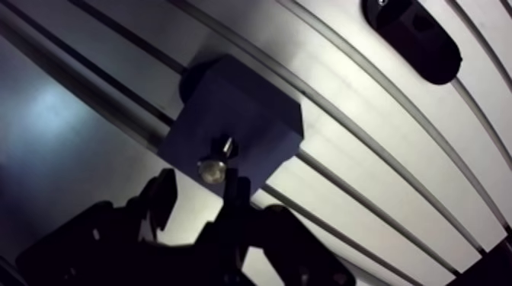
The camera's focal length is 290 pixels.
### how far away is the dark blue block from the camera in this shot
~7.0 inches

